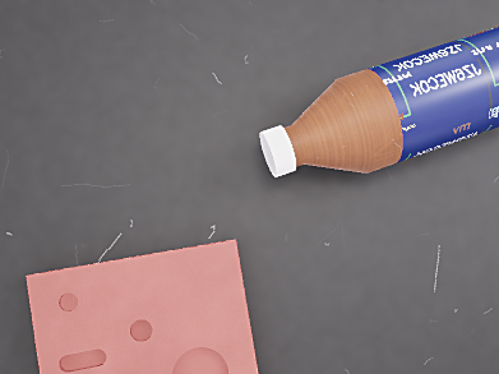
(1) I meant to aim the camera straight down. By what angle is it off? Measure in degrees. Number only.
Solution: 7
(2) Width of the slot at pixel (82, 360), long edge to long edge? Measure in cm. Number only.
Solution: 1
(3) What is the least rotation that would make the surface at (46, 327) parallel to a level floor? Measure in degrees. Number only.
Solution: 0
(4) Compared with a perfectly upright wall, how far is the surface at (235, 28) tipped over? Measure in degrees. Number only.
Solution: 90
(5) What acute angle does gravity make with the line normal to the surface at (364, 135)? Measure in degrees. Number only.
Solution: 33
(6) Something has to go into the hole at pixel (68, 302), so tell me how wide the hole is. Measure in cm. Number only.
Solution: 1
